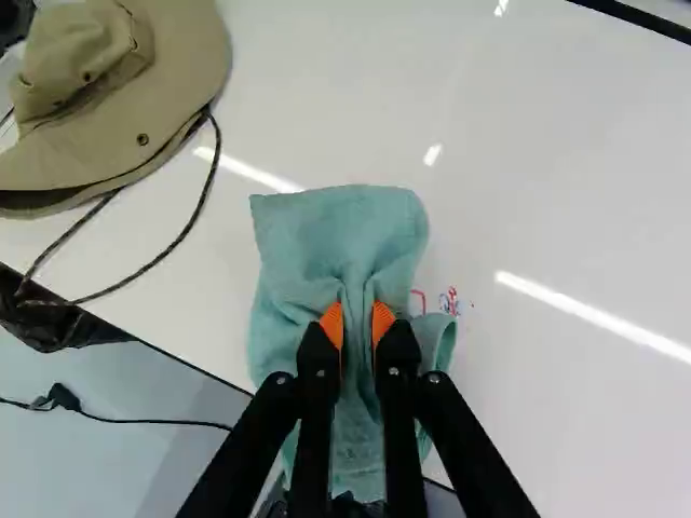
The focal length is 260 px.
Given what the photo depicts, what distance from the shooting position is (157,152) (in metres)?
0.26

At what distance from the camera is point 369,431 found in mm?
137

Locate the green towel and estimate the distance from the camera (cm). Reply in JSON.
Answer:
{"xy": [343, 232], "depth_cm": 16.0}

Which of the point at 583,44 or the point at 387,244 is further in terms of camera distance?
the point at 583,44

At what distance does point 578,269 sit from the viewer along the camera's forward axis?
0.23 metres

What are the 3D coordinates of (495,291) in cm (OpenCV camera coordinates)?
(12.1, 2.0, 22.1)

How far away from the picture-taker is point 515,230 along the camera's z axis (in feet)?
0.78

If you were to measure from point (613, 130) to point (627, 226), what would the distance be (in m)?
0.12

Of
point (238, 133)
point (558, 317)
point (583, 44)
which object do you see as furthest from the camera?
point (583, 44)

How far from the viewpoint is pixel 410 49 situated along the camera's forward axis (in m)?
0.30

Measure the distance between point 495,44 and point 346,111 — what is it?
0.683ft

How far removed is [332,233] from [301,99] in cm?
21.1

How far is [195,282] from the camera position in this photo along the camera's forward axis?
22.7 cm

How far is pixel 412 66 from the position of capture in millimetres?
296

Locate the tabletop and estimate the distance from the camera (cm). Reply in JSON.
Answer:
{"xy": [561, 185], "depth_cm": 25.0}

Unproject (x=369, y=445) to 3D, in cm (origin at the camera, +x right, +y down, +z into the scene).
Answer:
(0.8, 9.4, 13.7)

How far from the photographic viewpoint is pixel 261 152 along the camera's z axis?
0.27 meters

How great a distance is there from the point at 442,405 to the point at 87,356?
1.33 m

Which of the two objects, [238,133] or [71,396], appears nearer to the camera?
[238,133]
